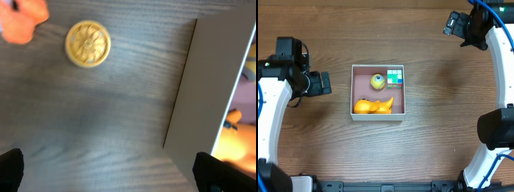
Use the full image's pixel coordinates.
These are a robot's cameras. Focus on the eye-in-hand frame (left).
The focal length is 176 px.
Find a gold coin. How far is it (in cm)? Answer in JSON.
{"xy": [88, 43], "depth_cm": 19.7}
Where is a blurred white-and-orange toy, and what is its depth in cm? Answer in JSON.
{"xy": [18, 22], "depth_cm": 16.4}
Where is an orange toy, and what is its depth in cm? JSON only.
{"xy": [254, 151], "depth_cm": 21.2}
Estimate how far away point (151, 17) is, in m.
0.221
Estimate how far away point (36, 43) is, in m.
0.212
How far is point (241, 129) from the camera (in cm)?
22.7
